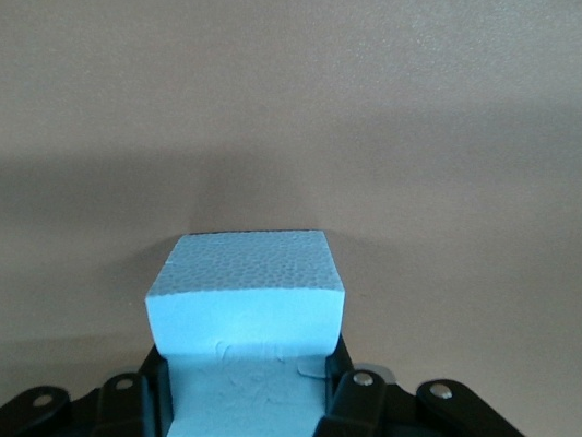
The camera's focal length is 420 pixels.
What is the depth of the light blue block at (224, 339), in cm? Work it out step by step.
Physical size ≈ 5.5 cm
Endpoints: (155, 341), (337, 337)
Apparent size = √((337 − 155)² + (341 − 337)²) = 182 px
Depth = focal length × physical size ÷ apparent size = 420 × 5.5 ÷ 182 = 12.7 cm
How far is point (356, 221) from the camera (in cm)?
18.4
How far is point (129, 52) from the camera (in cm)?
17.0
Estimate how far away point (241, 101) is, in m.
0.174
